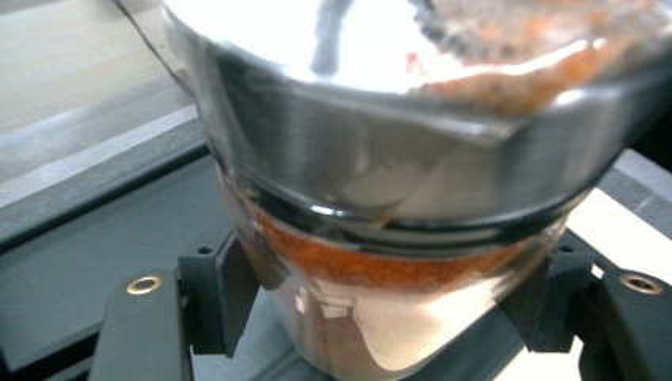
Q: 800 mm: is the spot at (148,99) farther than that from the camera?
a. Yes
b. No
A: a
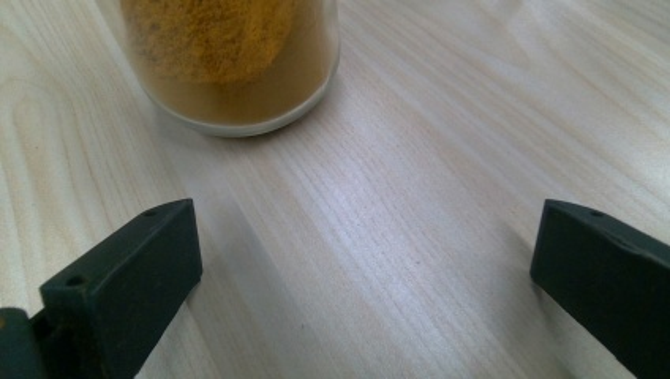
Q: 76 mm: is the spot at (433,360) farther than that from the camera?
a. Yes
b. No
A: a
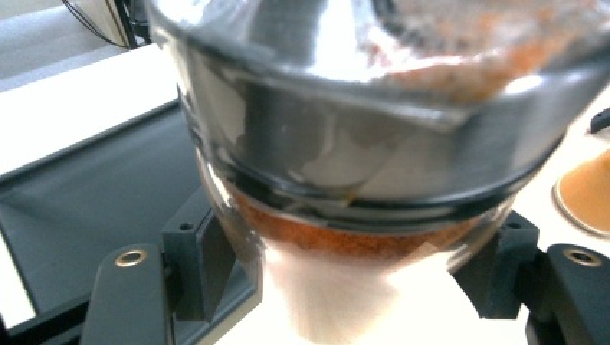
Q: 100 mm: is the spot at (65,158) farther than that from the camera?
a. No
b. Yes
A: b
